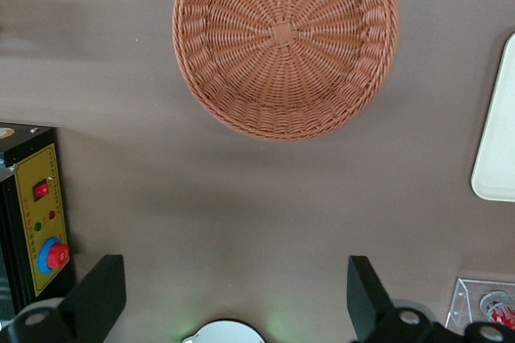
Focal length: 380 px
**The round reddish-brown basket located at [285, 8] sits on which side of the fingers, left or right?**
right

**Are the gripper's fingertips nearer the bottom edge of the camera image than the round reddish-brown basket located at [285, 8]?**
yes

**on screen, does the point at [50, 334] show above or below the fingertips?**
below

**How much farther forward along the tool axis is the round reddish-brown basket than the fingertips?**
38.8 centimetres

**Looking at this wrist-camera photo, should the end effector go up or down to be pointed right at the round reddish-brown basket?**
up

